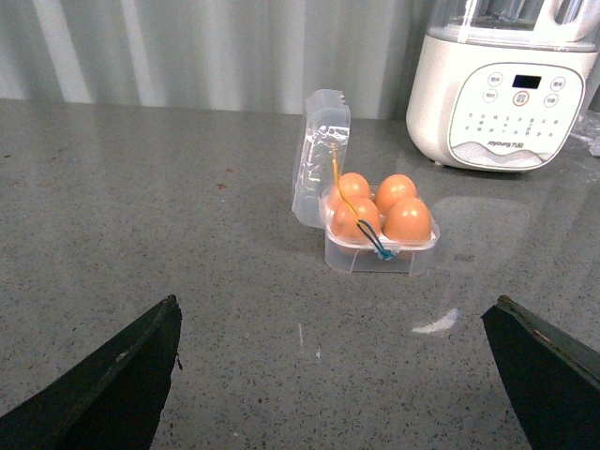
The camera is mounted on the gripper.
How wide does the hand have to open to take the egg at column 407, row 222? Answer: 3.9 cm.
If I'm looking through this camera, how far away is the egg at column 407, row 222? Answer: 31.4 cm.
